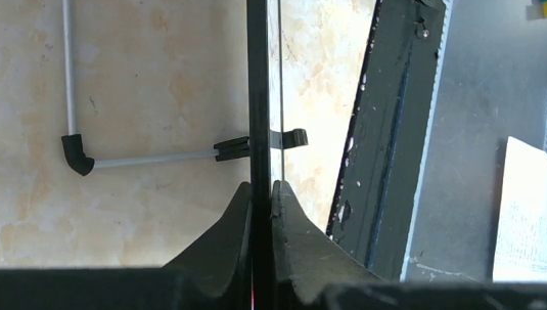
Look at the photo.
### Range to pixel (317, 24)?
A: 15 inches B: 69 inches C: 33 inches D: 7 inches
A

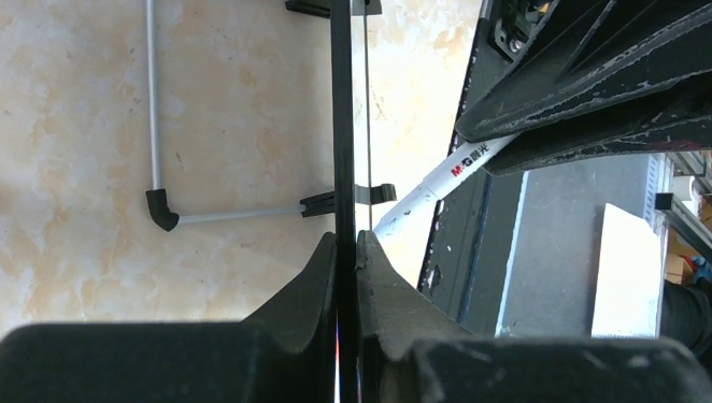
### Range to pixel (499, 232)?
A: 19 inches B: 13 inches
A

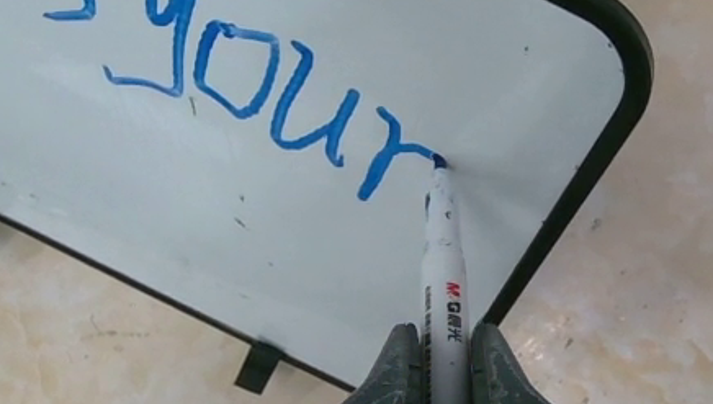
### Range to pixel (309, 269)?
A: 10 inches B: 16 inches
A

